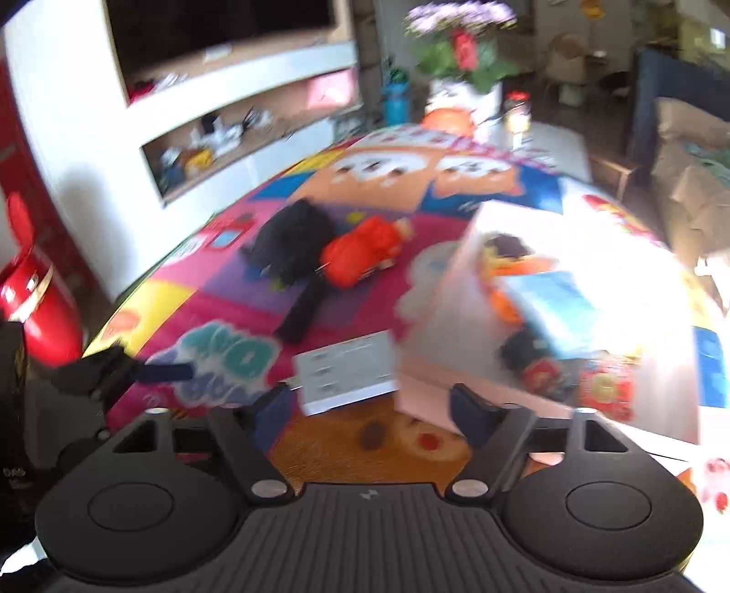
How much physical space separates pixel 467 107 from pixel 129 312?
3.598ft

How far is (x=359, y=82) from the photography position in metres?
2.189

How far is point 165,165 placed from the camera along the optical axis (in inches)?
55.68

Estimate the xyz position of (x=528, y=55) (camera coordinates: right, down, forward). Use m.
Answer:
(1.966, -3.101, 2.993)

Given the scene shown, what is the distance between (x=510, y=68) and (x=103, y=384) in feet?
4.544

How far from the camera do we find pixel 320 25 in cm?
170.7

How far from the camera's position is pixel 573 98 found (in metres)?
2.669

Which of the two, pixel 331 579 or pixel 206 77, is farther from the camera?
pixel 206 77

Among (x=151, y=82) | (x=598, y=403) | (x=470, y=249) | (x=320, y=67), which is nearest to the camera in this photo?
(x=598, y=403)

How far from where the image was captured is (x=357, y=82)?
2.129 metres

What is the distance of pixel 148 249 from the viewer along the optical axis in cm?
135.8

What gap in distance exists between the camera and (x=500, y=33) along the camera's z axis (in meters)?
3.240

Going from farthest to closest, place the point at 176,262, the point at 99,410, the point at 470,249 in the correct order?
the point at 176,262 > the point at 470,249 > the point at 99,410

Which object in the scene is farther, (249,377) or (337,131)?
(337,131)

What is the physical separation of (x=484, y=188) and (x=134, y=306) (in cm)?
48.5

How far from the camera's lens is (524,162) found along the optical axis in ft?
1.572

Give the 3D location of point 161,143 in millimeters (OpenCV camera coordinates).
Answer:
(-1106, -874, 1414)

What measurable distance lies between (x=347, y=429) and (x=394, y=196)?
0.315 metres

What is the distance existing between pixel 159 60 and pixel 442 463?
1863 mm

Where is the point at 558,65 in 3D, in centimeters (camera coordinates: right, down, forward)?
(192.6, -244.2, 239.1)

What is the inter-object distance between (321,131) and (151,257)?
1.336 m

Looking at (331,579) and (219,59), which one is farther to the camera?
(219,59)

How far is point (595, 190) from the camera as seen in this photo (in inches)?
16.85
